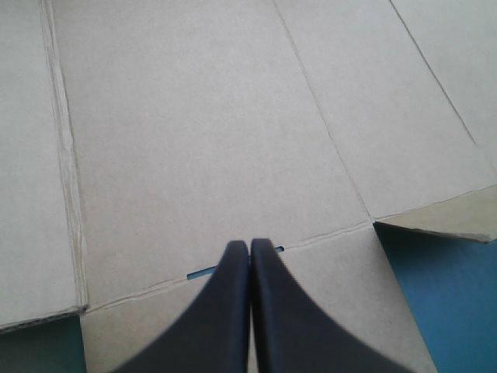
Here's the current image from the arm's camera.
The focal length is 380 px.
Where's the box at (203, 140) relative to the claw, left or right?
left
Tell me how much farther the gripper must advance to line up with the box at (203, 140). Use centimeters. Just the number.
14.3
